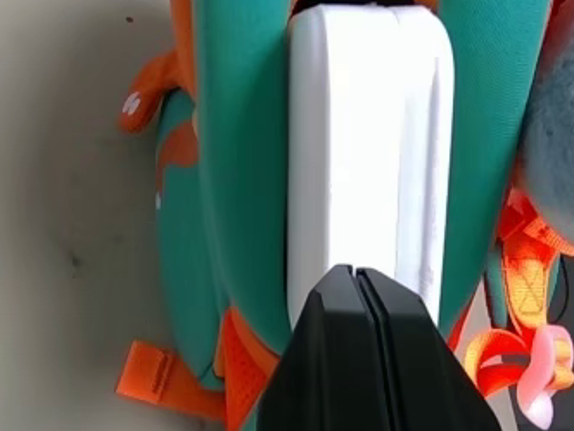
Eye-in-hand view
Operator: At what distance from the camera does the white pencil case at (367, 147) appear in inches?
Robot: 5.6 inches.
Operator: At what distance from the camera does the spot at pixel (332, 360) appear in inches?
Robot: 3.7 inches.
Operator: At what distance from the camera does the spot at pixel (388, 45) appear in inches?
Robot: 5.5 inches.
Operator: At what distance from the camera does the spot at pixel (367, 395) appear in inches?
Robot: 3.5 inches.
